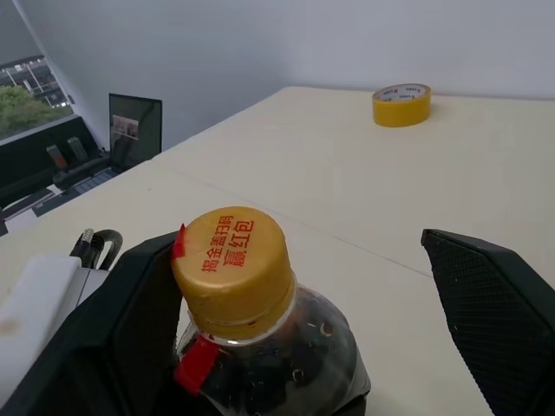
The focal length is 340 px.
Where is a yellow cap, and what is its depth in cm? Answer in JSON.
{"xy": [230, 262], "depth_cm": 7.8}
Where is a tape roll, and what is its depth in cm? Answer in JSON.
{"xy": [403, 104], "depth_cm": 53.2}
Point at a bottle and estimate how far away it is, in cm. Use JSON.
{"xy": [266, 347], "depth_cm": 9.2}
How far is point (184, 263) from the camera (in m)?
0.079
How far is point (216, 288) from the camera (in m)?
0.075
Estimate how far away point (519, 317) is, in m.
0.064
